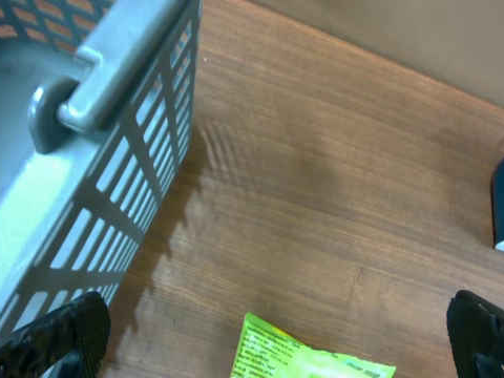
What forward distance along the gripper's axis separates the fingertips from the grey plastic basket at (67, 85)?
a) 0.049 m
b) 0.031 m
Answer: a) 0.049 m
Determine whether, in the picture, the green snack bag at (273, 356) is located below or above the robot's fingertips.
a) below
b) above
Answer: a) below
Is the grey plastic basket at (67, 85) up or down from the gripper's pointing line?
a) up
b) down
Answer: a) up
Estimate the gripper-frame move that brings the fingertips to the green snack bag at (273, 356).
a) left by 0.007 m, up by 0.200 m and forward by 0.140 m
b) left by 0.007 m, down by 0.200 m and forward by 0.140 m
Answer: b) left by 0.007 m, down by 0.200 m and forward by 0.140 m
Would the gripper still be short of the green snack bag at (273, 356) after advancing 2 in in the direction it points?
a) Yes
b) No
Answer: a) Yes
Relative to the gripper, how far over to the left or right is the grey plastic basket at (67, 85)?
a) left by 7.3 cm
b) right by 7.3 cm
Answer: a) left by 7.3 cm
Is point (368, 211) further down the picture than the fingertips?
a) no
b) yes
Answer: a) no
